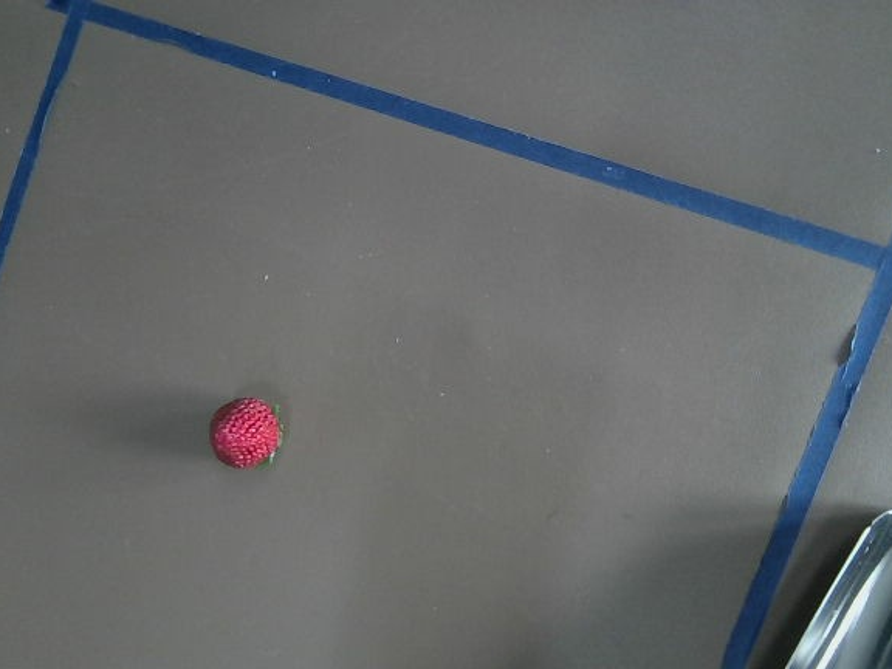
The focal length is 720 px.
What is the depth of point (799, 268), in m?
0.297
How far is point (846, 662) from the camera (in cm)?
27.6
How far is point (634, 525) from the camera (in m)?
0.310
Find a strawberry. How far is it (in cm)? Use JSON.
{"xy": [247, 429], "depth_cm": 31.7}
